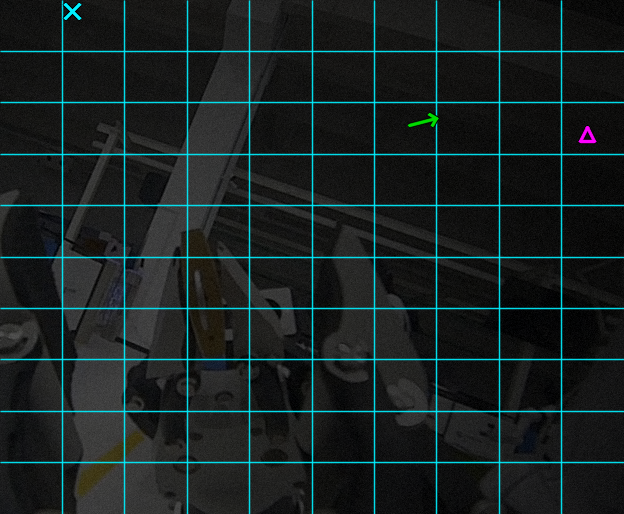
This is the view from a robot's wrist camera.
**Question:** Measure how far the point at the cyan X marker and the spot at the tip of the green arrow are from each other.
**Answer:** 23.4 ft

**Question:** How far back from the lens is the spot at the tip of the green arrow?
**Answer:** 30.8 ft

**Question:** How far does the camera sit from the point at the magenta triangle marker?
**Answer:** 26.0 ft

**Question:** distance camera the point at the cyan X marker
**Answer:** 27.4 ft

